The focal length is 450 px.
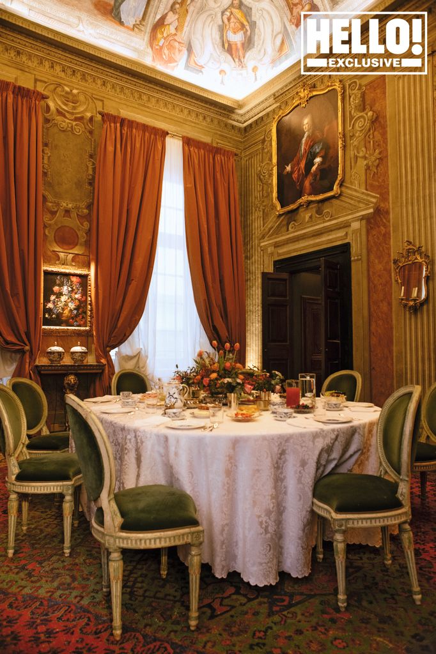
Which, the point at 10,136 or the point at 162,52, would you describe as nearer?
the point at 10,136

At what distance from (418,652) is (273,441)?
977 millimetres

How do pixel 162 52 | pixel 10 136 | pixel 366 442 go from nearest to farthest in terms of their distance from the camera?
pixel 366 442 < pixel 10 136 < pixel 162 52

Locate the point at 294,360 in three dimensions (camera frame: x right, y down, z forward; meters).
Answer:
(1.29, 0.57, 7.61)

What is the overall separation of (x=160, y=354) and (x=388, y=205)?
3672 millimetres

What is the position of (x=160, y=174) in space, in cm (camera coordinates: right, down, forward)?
(-85, -228, 672)

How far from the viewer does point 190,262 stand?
22.8 ft

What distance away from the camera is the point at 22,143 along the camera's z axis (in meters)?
5.59

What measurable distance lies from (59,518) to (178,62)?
6669 millimetres

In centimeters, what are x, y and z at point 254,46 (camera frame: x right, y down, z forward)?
(57, -436, 699)

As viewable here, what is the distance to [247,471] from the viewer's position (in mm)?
2201

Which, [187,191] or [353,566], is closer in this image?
[353,566]

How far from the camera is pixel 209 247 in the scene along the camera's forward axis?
23.6ft

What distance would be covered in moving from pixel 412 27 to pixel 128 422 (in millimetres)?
5377

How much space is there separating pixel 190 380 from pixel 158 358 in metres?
3.61

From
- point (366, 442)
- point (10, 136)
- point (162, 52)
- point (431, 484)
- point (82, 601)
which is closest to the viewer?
point (82, 601)

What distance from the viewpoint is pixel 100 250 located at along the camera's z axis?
609 cm

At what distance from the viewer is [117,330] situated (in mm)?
6160

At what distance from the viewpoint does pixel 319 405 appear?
10.7 ft

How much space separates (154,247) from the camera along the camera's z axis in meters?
6.56

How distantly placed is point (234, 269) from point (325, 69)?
123 inches

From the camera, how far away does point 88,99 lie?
20.6 feet

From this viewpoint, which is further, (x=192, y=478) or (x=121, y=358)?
(x=121, y=358)
